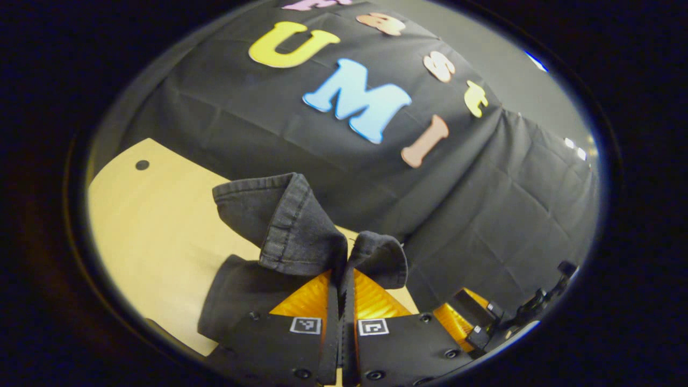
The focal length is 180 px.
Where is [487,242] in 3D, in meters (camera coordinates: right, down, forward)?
(0.568, 0.201, 0.479)

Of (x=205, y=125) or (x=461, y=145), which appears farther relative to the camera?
(x=461, y=145)

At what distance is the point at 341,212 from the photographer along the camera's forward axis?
82.3 centimetres

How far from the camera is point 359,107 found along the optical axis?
53.7cm

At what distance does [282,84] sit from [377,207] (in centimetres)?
72.9

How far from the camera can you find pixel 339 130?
22.97 inches

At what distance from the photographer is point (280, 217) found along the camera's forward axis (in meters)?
0.100

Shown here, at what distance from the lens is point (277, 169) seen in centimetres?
66.3

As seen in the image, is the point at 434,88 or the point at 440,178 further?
the point at 440,178

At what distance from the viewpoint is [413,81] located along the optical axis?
47.1 centimetres

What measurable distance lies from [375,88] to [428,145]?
0.373 m

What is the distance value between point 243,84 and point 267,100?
0.119m

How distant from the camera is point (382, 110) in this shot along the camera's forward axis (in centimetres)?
56.3

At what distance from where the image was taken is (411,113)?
58.4cm

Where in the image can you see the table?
[156,226]

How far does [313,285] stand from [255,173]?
69.1 centimetres

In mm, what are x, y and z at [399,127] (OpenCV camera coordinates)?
(228, -319, 616)

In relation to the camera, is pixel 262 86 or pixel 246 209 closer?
pixel 246 209
